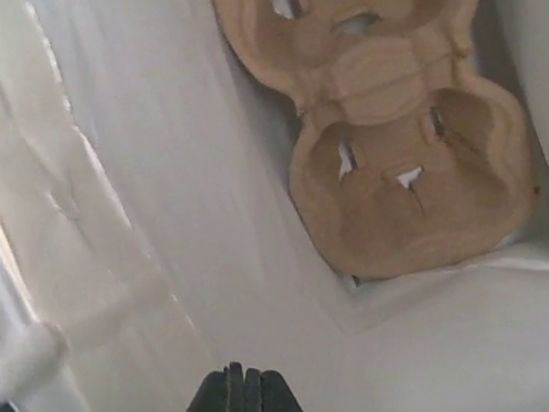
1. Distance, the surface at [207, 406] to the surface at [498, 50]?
From the surface at [207, 406] to the surface at [498, 50] it is 126 mm.
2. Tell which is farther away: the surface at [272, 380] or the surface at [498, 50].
In terms of distance to the camera, between the surface at [272, 380] and the surface at [498, 50] the larger belongs to the surface at [498, 50].
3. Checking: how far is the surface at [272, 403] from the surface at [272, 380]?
The distance of the surface at [272, 403] from the surface at [272, 380] is about 8 mm.
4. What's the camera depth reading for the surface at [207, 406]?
From the lens, the surface at [207, 406] is about 80 mm away.
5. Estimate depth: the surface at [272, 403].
The camera is separated from the surface at [272, 403] by 80 mm.
